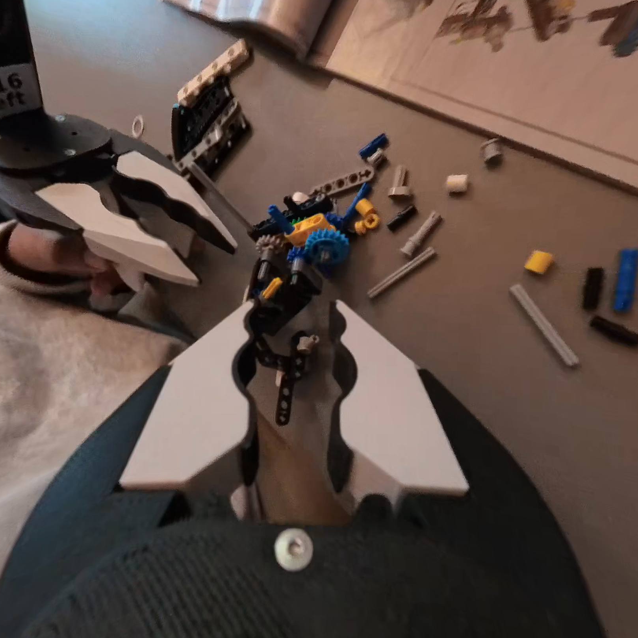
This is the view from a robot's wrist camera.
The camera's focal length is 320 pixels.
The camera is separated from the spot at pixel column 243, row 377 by 98 mm.
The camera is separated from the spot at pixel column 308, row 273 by 165 mm.
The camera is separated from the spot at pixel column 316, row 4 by 176 mm.
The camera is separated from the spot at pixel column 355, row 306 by 187 mm.
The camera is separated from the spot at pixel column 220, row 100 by 225 mm.
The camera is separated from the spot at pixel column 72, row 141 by 192 mm.
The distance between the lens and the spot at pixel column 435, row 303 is 166 mm.
